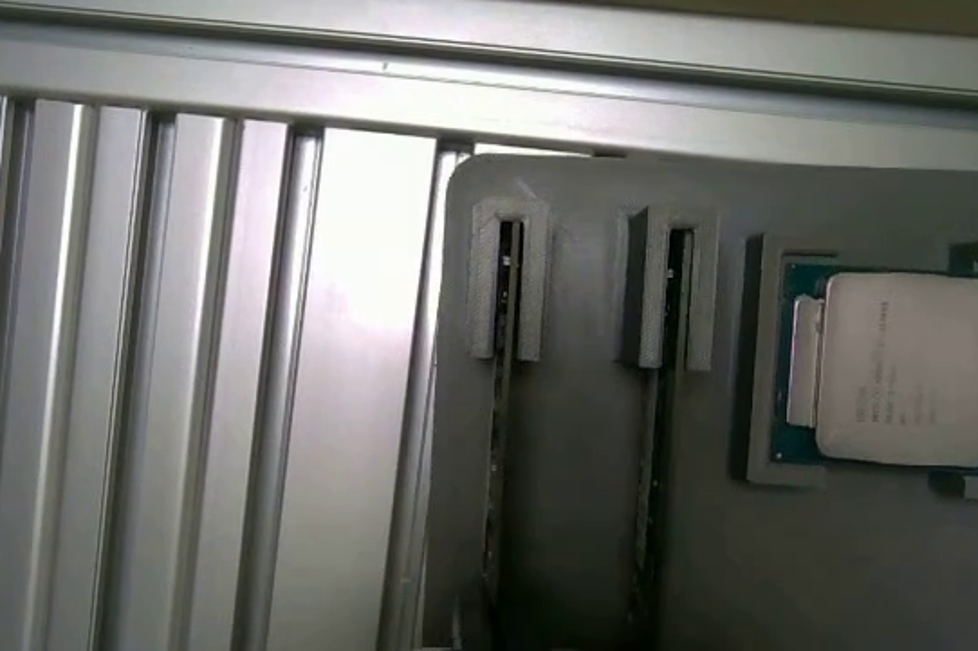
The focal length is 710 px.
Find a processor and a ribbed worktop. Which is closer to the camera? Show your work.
Processor: pixel (906, 368), depth ≈ 15.3 cm
Ribbed worktop: pixel (130, 406), depth ≈ 19.1 cm
Compare the depths: 15.3 < 19.1
Closer to the camera: processor
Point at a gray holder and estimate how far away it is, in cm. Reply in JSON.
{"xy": [581, 498], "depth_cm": 17.0}
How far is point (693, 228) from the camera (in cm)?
15.5
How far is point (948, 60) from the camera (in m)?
0.171
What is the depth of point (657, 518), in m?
0.168
